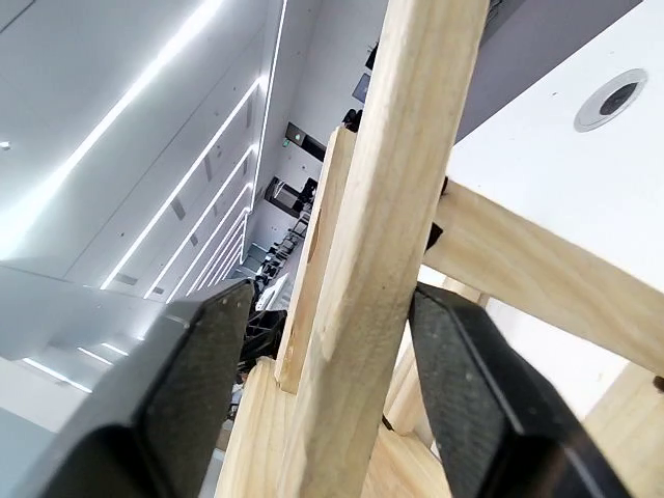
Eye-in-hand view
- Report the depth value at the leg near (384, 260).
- Approximately 0.085 m.
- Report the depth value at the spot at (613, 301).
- Approximately 0.119 m.
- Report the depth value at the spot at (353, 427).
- Approximately 0.092 m.
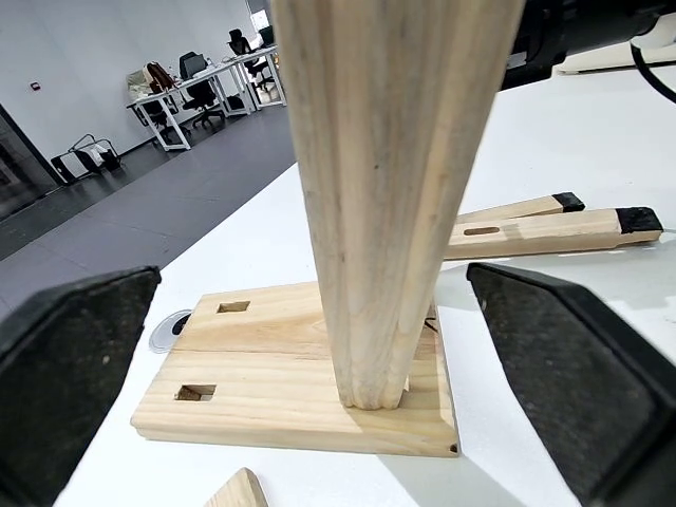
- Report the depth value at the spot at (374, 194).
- Approximately 0.076 m.
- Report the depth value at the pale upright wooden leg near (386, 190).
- Approximately 0.075 m.
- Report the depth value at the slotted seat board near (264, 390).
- Approximately 0.207 m.
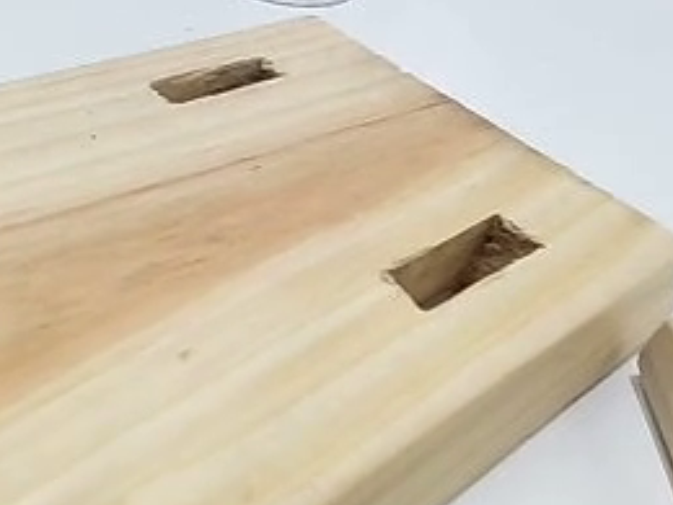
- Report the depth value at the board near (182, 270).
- Approximately 0.144 m.
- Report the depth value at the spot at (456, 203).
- Approximately 0.168 m.
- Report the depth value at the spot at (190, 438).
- Approximately 0.118 m.
